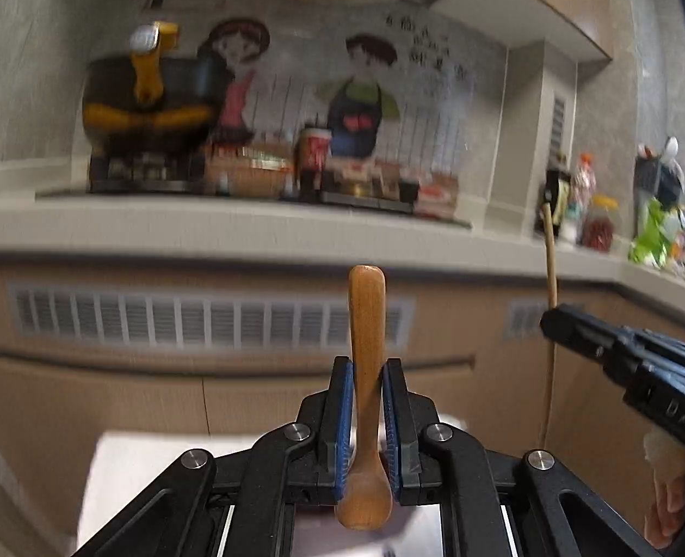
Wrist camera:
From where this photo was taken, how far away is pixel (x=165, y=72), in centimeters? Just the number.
39.3
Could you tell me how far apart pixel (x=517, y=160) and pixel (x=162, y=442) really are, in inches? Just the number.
47.4
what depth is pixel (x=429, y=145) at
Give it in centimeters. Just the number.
98.8
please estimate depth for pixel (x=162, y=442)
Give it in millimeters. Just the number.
396
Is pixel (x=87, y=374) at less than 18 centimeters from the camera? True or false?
False.
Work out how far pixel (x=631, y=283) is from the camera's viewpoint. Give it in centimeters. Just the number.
55.3
